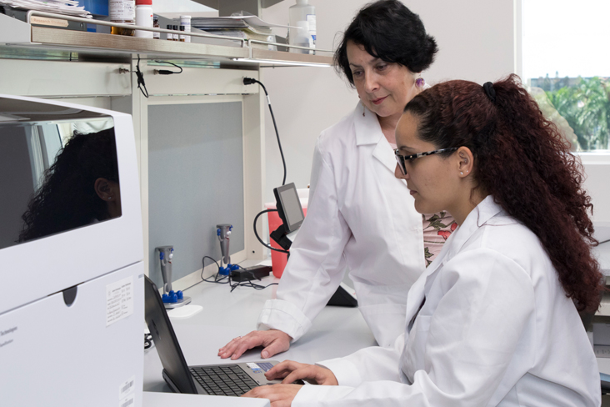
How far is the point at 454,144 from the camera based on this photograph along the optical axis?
1.01 m

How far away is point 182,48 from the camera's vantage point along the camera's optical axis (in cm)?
131

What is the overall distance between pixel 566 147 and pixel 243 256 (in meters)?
1.56

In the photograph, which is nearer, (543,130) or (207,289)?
(543,130)

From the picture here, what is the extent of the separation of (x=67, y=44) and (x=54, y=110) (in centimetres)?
31

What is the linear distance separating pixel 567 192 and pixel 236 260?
5.02ft

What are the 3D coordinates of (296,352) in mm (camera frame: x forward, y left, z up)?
(1386, 21, -359)

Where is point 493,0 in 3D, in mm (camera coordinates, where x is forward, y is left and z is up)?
(2894, -950, 1022)

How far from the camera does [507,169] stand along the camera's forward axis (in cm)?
96

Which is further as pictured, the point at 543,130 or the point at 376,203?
the point at 376,203

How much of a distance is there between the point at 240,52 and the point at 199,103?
20.3 inches

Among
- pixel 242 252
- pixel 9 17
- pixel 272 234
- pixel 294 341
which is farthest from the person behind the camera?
pixel 242 252

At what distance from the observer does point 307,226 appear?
1.52 m

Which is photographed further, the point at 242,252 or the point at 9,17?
the point at 242,252

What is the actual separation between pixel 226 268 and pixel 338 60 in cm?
93

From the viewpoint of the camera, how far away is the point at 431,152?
40.3 inches

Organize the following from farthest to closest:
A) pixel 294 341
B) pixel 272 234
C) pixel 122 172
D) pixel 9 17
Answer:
1. pixel 272 234
2. pixel 294 341
3. pixel 9 17
4. pixel 122 172

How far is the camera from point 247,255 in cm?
241

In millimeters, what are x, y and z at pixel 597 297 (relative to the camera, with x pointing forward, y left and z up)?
(1001, -510, -163)

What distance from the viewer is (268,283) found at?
6.67ft

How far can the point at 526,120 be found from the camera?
1.00 meters

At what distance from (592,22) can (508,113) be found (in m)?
2.71

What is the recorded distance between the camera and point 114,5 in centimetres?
124
